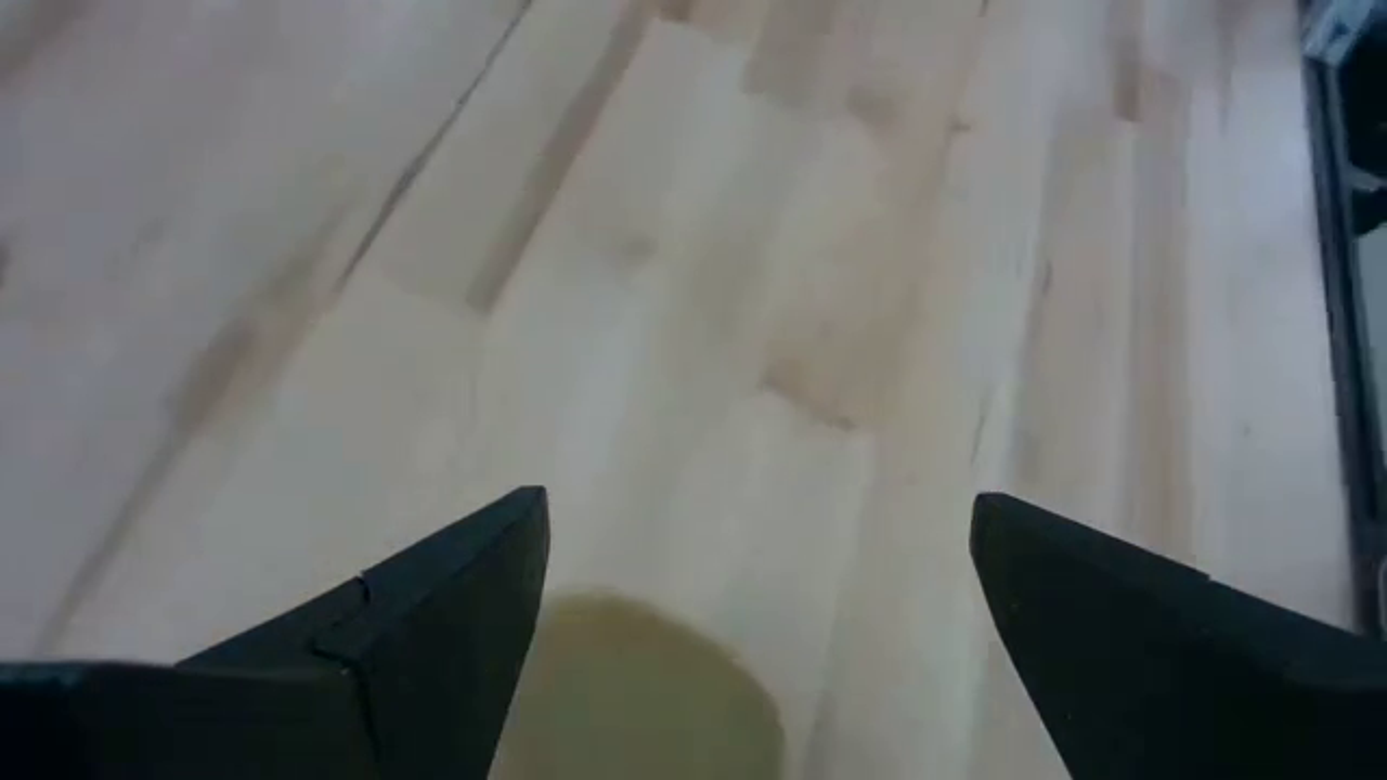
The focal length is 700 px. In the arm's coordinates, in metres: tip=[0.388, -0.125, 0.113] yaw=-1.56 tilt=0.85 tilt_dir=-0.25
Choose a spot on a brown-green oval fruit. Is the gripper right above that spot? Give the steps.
Brown-green oval fruit: pixel (644, 694)
Going straight down, the gripper lands at: (636, 616)
Offset right in the picture: about 0.003 m
Offset up in the picture: about -0.019 m
Picture right, in the arm's axes = (cos(yaw), sin(yaw)) = (cos(-1.56), sin(-1.56)) = (0.011, -1.000)
Picture up, in the arm's axes = (-sin(yaw), cos(yaw)) = (1.000, 0.011)
Move = offset right * picture right + offset up * picture up = 0.003 * (0.011, -1.000) + (-0.019) * (1.000, 0.011) = (-0.019, -0.003) m
Target = tip + move = (0.388, -0.125) + (-0.019, -0.003) = (0.369, -0.128) m
Distance to move = sqrt((-0.019)^2 + (-0.003)^2) = 0.019 m
Lined up (within 0.02 m)? 0.019 < 0.02, so yes
